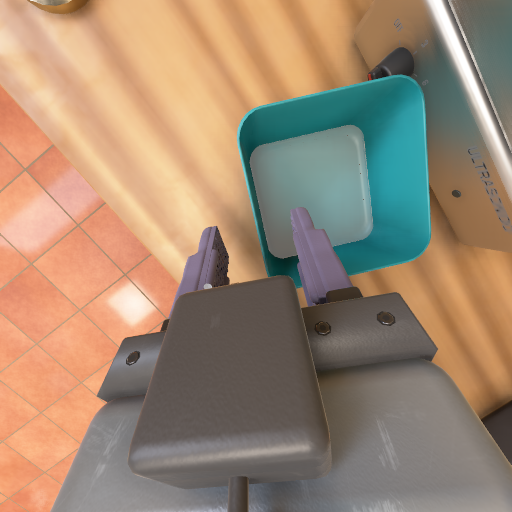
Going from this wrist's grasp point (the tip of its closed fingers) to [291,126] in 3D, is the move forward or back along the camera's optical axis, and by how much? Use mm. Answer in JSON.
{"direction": "forward", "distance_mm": 28}

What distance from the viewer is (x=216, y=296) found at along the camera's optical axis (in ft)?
0.182

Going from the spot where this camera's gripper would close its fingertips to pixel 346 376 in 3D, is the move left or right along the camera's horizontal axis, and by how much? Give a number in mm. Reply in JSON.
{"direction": "right", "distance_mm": 21}

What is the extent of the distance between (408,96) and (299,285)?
0.506ft

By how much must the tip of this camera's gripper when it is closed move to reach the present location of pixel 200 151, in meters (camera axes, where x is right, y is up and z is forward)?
(-0.054, 0.084, 0.057)

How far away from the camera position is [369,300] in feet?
0.229

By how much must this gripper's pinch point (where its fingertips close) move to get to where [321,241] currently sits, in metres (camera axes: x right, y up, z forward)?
(0.032, -0.008, -0.045)

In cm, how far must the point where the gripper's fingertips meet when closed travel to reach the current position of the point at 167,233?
11.6

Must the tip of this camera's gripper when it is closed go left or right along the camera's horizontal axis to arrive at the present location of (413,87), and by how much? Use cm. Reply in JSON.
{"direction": "right", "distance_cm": 10.5}

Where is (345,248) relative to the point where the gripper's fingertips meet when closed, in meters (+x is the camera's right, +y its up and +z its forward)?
(0.088, -0.008, 0.067)

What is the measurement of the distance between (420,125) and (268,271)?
0.148 meters

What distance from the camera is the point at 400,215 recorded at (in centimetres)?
19.6

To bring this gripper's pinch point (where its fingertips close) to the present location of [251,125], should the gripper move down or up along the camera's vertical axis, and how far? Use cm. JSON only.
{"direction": "up", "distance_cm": 7.9}

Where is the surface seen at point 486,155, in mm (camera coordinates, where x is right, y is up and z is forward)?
(169, 74, 166)

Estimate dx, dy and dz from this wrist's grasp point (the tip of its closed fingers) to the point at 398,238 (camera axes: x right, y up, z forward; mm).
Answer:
(125, 0, 42)

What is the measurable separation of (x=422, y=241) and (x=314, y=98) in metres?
0.134

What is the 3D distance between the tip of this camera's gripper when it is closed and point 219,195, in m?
0.089

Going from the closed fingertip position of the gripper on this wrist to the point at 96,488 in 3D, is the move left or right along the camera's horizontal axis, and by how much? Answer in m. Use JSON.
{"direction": "left", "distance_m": 0.035}

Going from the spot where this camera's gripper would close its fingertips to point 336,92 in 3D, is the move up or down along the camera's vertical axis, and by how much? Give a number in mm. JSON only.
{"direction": "up", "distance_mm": 93}

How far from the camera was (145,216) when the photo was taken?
0.225 meters
